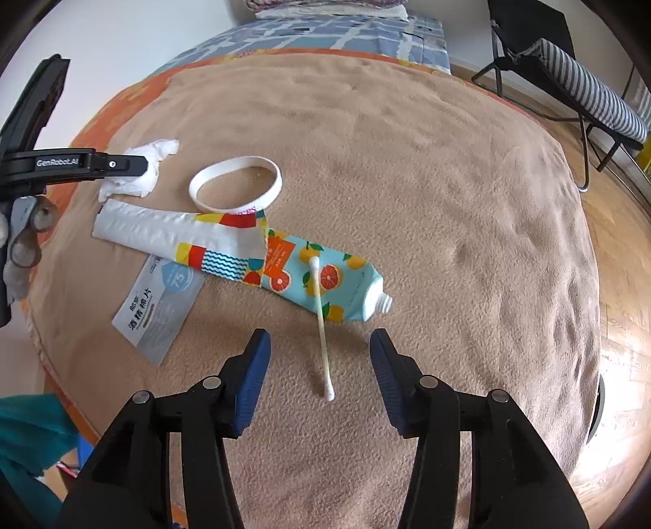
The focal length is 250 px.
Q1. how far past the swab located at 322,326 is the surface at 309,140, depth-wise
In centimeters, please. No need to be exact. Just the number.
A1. 6

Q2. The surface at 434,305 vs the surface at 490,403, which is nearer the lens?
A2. surface at 490,403

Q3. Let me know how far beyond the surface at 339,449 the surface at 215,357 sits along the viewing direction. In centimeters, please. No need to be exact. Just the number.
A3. 2

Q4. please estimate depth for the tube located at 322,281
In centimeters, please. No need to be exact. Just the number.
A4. 13

